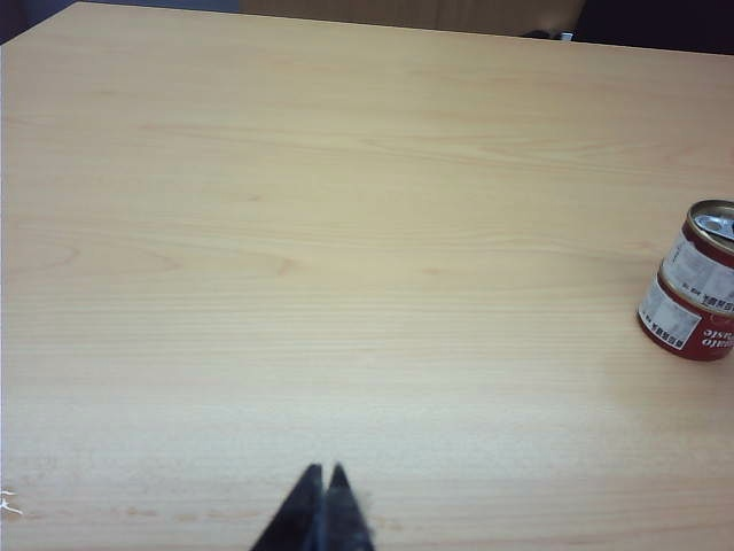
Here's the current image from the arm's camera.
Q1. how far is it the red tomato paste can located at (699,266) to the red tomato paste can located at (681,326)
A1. 3.6 cm

